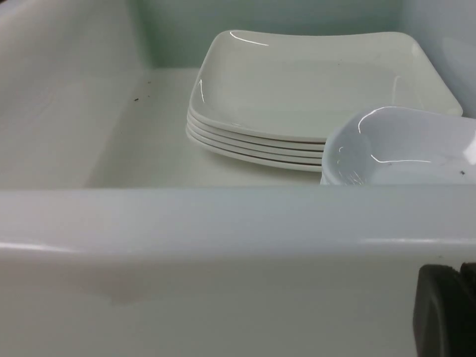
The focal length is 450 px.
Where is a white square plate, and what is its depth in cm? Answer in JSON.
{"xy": [308, 84], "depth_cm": 47.9}
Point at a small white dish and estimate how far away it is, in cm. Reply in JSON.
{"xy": [437, 149], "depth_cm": 29.5}
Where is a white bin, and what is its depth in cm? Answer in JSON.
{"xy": [209, 218], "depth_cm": 12.9}
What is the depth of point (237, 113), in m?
0.427
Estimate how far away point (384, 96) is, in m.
0.460
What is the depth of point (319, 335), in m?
0.142
